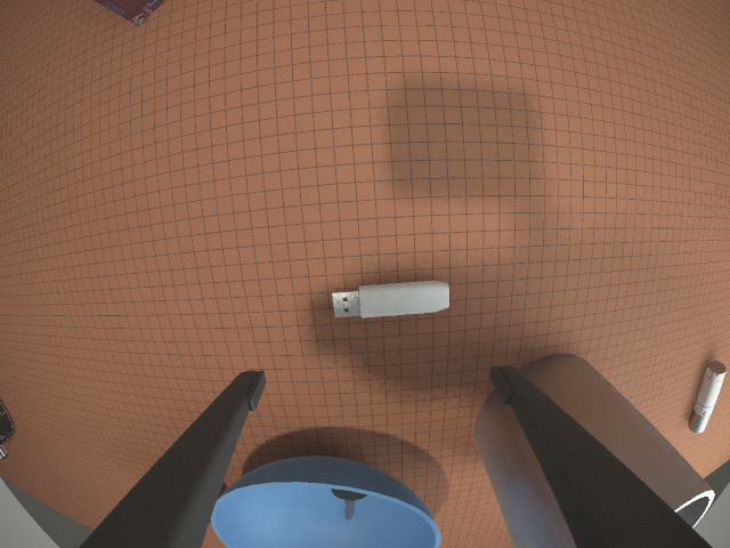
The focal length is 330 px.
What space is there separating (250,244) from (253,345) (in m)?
0.05

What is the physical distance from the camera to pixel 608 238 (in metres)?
0.15

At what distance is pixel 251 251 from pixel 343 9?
12.2 cm

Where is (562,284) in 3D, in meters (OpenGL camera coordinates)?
(0.103, -0.006, -0.153)

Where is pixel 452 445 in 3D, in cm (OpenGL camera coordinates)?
(5.3, -10.5, -18.0)

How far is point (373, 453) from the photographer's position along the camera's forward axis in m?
0.18

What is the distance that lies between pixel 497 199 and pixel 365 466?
5.86 inches

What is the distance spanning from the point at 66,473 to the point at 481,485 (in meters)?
0.42

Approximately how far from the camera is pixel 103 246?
147 millimetres

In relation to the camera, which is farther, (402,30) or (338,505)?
(338,505)

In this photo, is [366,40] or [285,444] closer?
[366,40]

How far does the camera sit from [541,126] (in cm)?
13.2

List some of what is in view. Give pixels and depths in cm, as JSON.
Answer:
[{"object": "battery", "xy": [707, 396], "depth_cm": 16.4}, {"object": "mug", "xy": [602, 420], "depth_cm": 10.6}, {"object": "plug", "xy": [391, 299], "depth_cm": 14.6}, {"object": "bowl", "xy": [322, 508], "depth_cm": 19.3}]

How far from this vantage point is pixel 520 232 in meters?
0.15

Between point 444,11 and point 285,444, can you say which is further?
point 285,444

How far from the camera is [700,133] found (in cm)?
12.5

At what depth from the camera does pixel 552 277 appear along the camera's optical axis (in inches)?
5.97

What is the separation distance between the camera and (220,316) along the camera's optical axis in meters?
0.16
